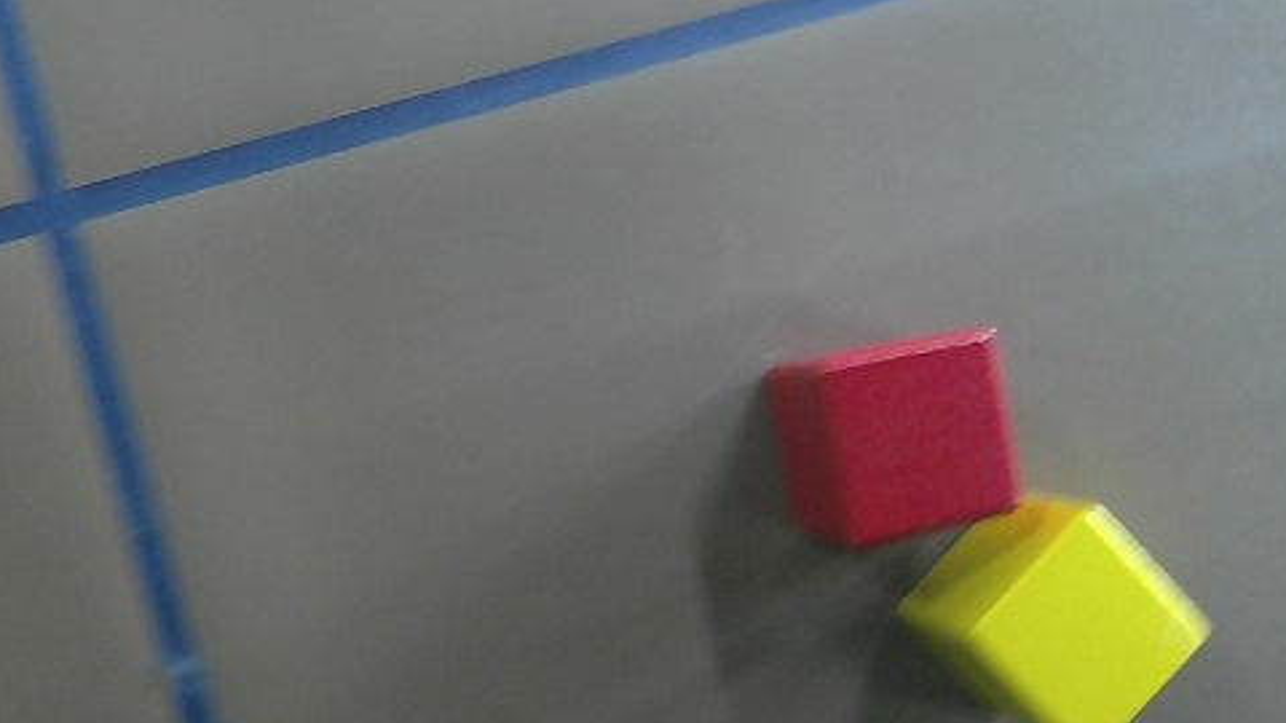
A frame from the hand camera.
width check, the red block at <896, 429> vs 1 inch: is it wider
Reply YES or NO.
YES
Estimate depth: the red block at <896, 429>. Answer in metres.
0.324 metres
